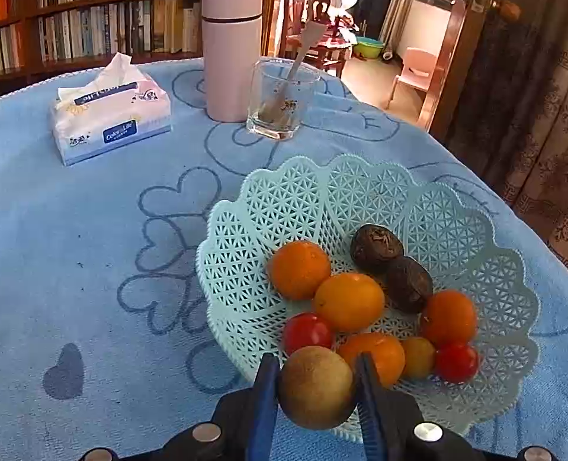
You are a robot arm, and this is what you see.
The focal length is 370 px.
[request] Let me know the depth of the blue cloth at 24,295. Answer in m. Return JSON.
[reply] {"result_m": 0.215}
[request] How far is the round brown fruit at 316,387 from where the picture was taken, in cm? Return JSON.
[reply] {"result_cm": 9.9}
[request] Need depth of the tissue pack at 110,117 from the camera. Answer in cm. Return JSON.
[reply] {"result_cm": 33.2}
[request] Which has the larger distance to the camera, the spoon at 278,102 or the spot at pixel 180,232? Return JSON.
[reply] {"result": "spoon at 278,102"}
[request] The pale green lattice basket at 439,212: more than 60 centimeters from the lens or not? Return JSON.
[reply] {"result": false}
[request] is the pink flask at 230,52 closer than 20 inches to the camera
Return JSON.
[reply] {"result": true}
